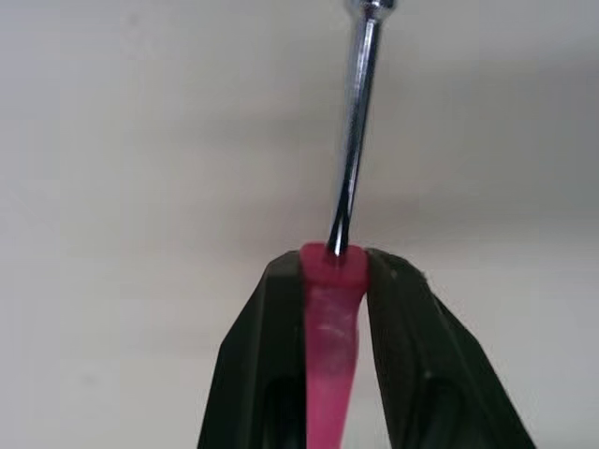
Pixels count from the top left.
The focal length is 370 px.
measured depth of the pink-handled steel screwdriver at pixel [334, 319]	9.2 cm
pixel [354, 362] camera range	10.1 cm
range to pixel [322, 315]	9.1 cm
